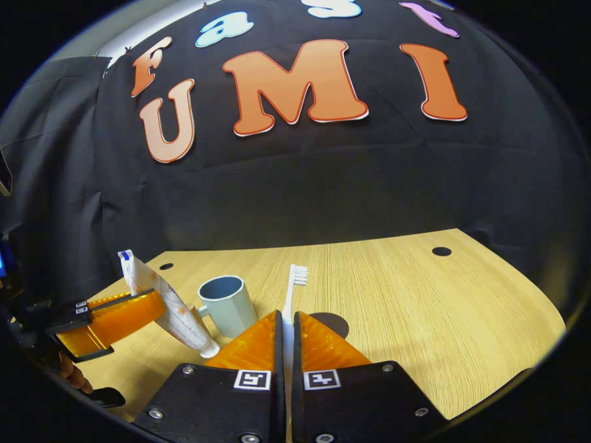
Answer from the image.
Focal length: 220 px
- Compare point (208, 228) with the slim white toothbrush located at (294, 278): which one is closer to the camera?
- The slim white toothbrush located at (294, 278)
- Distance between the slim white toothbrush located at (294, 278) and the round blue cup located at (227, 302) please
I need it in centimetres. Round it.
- About 14 cm
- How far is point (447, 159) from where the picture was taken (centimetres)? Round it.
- About 43 cm
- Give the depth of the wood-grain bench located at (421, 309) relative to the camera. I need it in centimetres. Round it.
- About 27 cm
